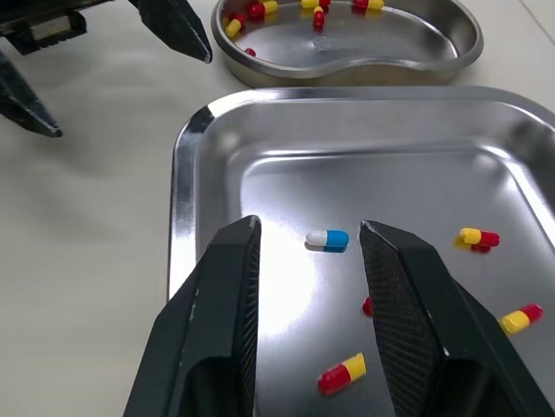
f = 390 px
Prompt: How far is point (461, 75) from where the picture was taken? No need to be exact. Say it as you would aloud.
Response: two hundred sixty-three millimetres

Prompt: For this image, determine the depth of the blue-white capsule seen at (327, 240). No need to be exact. Say it as you would aloud.
Response: one hundred eighty-four millimetres

Prompt: Which one is farther, camera-wise: point (128, 244) or point (514, 191)?
Response: point (514, 191)

Prompt: Is point (251, 18) nearer to the point the photo was taken from than point (319, 188)? Yes or no?
Response: no

Prompt: Estimate how far point (415, 166) lies from the blue-white capsule seen at (327, 240) in the physical scene. No need to be exact. Say it as you would aloud.
Response: seventy-four millimetres

Prompt: Point (415, 166) is how far from the camera? No need to be exact. Say it as you would aloud.
Response: two hundred seventeen millimetres

Prompt: Give me the depth of point (79, 191). No need to be exact. Say it as you would aloud.
Response: one hundred eighty-nine millimetres

